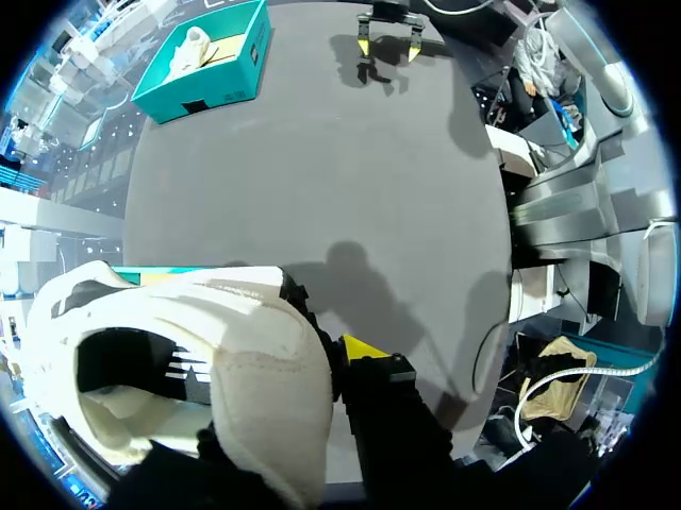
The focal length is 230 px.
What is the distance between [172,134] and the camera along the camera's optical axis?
404 mm

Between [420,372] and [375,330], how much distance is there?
152 mm

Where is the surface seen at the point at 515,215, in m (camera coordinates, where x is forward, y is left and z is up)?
(0.651, -0.708, 0.152)

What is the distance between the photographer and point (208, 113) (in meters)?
0.411

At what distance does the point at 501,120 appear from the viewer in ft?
3.751

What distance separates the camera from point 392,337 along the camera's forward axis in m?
0.411

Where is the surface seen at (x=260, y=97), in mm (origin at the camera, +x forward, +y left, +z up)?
(419, 172, 373)

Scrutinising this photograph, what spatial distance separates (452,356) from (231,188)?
1.947 ft

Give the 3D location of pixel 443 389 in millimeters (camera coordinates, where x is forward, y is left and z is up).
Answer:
(410, -257, -315)

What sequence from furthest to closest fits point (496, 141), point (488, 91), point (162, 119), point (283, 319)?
point (488, 91) → point (496, 141) → point (162, 119) → point (283, 319)

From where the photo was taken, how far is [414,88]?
1.439 ft

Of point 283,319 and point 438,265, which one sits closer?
point 283,319

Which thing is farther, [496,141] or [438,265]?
[496,141]

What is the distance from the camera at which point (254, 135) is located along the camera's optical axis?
1.360 feet

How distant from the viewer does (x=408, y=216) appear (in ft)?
1.385

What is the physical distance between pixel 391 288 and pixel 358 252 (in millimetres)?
94

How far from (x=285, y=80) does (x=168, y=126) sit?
33.1cm

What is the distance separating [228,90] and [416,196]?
0.479 metres

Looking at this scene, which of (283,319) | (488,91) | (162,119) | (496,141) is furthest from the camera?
(488,91)

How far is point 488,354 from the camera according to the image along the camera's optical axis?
1.369 ft

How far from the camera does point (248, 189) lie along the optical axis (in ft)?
1.344

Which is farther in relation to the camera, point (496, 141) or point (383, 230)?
point (496, 141)

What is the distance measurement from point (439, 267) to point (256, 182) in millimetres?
404
